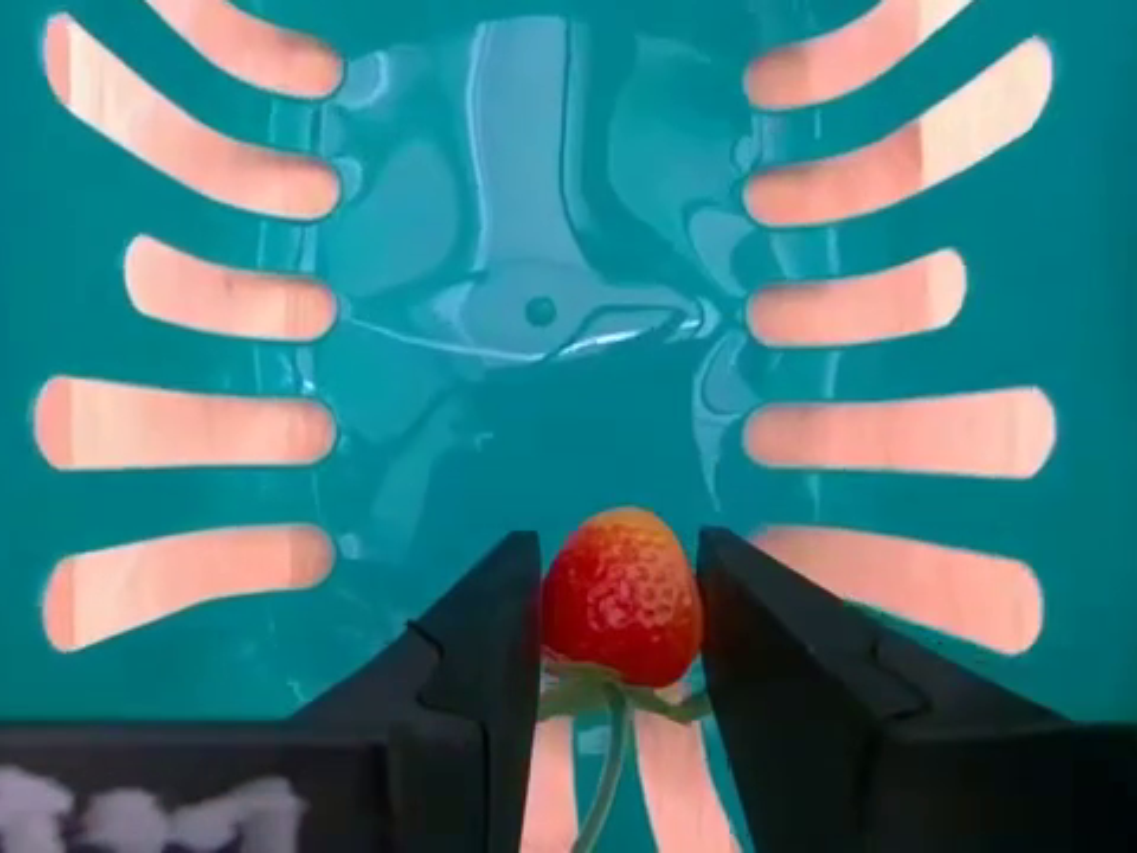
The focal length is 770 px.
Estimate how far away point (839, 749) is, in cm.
6.3
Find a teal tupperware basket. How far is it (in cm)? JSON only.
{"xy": [543, 375], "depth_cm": 16.7}
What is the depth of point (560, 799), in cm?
15.5
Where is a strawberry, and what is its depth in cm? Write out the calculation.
Position in the image: (621, 607)
Endpoints: (621, 508), (621, 681)
Apparent size = 681 − 508 = 173 px
Actual size ≈ 2.2 cm
Distance = focal length × actual size / apparent size = 770 × 2.2 / 173 = 9.8 cm
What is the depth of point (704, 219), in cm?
16.8
